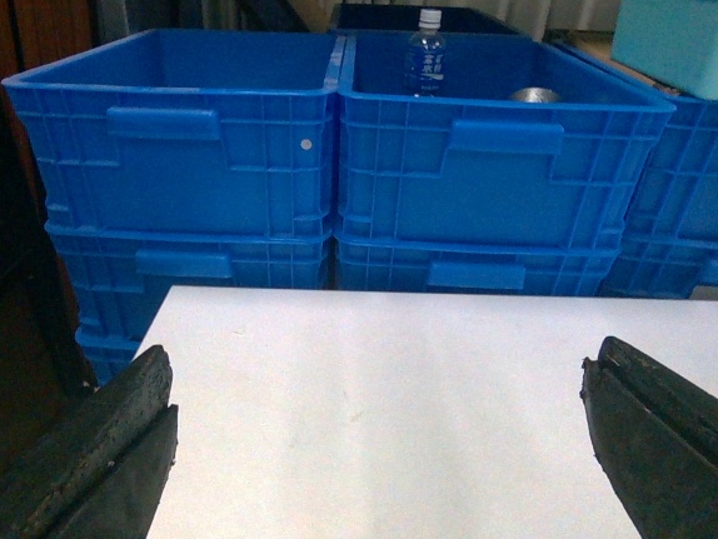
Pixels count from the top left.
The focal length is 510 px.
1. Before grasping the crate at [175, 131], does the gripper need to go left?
yes
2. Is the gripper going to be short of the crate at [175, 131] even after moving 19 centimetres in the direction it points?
yes
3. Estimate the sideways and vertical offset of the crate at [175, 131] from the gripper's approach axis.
15.8 centimetres to the left / 7.5 centimetres down
